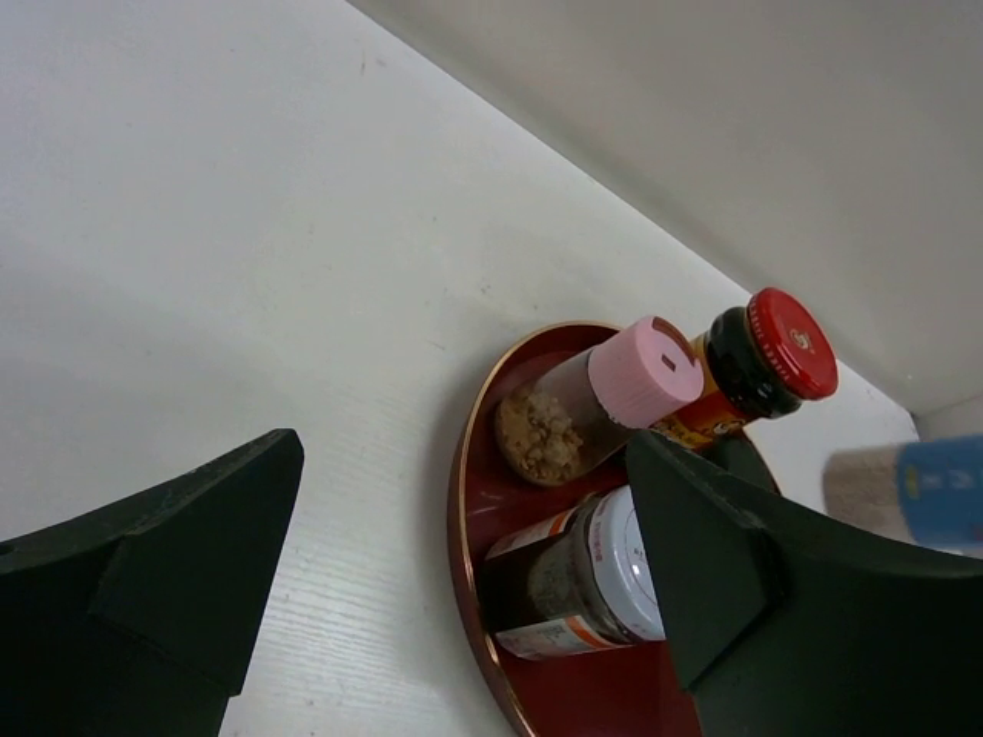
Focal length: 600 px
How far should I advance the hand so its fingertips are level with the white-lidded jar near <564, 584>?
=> 0.008 m
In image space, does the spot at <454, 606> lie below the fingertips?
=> yes
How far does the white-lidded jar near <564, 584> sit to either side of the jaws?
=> 0.039 m right
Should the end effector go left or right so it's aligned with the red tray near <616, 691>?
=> right
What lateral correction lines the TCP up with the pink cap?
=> 0.080 m right
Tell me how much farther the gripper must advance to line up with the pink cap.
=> 0.090 m
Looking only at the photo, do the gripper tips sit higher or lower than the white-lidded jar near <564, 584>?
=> higher
